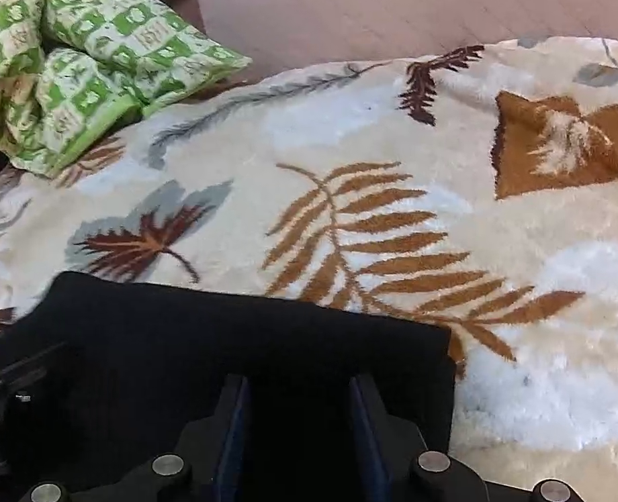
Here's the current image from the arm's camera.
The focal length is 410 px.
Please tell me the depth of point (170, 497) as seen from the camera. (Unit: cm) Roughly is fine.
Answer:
7 cm
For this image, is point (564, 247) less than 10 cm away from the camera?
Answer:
No
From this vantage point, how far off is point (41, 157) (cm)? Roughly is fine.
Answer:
45 cm
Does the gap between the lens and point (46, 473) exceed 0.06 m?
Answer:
Yes
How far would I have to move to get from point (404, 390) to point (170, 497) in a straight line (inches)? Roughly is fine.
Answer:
3 in
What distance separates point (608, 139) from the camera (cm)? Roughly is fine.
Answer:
20 cm
